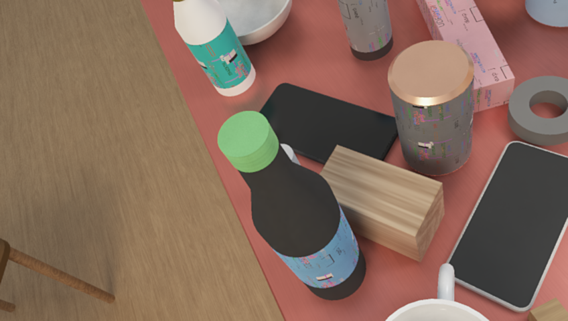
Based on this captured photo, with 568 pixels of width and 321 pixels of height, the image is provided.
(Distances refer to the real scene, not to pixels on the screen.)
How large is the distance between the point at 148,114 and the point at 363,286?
1.596m

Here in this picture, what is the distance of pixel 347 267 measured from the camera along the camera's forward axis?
39.4cm

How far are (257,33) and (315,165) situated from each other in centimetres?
18.8

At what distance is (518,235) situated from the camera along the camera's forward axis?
412mm

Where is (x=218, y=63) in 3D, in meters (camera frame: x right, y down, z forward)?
(-0.074, -0.111, 0.555)

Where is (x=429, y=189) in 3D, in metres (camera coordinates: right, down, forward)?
(0.118, 0.024, 0.397)

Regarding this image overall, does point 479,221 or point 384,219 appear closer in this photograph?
point 384,219

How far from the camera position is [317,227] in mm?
323

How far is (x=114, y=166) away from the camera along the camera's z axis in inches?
71.03

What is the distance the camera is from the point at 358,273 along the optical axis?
1.383 feet

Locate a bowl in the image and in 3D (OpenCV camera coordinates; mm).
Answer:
[255, 17], at (-38, -193, 660)

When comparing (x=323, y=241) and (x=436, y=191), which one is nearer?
(x=323, y=241)

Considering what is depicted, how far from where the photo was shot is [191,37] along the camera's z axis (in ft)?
1.713

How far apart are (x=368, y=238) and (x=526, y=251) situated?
0.435 ft

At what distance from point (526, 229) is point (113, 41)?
6.937 feet

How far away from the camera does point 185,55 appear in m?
0.670

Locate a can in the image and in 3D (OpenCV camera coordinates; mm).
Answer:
(433, 105), at (114, -42, 373)

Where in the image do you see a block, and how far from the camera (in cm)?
(386, 201), 40.3 cm

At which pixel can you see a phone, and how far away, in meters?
(514, 227), 0.416 meters

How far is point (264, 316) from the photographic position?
134.7cm

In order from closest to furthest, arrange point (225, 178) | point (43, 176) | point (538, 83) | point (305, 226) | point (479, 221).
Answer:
point (305, 226) < point (479, 221) < point (538, 83) < point (225, 178) < point (43, 176)
